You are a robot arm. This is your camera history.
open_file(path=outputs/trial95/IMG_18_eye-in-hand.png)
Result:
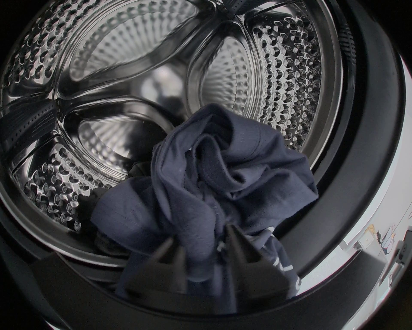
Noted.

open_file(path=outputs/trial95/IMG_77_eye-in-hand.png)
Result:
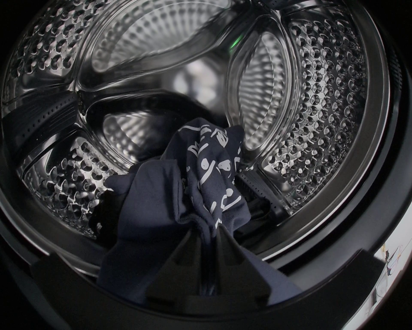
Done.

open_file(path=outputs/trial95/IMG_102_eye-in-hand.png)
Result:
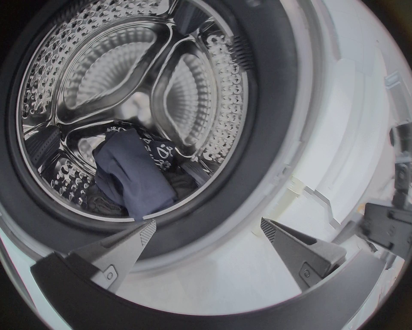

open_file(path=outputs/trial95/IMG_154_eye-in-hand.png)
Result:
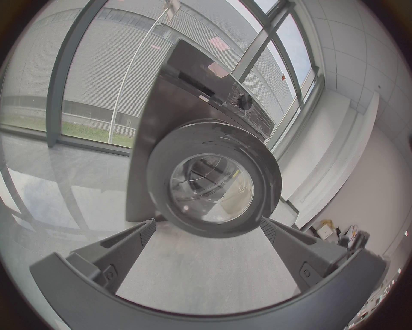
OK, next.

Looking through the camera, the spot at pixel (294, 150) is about 200.4 cm away.
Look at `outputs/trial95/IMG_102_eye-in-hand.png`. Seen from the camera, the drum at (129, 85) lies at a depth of 19.1 cm.
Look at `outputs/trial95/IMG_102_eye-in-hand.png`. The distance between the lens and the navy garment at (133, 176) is 15.2 cm.
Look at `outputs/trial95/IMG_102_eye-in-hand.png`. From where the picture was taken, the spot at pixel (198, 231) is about 14.1 cm away.
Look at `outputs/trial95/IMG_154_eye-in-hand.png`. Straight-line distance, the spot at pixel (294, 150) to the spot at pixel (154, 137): 269.1 cm.
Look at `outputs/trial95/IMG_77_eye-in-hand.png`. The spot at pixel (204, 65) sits 13.5 cm from the camera.
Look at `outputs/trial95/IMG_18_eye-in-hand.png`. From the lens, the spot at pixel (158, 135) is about 21.6 cm away.
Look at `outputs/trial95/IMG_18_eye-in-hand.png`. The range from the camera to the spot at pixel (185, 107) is 19.7 cm.
